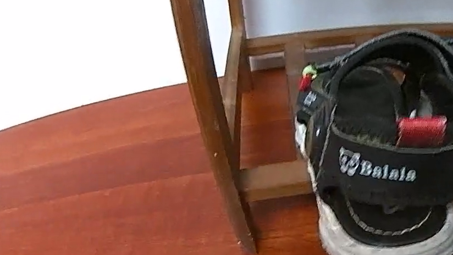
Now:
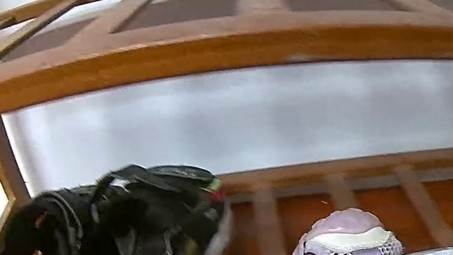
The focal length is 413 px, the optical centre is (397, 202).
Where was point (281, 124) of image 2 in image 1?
out of view
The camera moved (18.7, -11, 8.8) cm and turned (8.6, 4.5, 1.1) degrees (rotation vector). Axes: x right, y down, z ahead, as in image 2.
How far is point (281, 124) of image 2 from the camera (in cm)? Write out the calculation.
Same point in image 1: out of view, so can't triangulate
Depth ≈ 38.0 cm
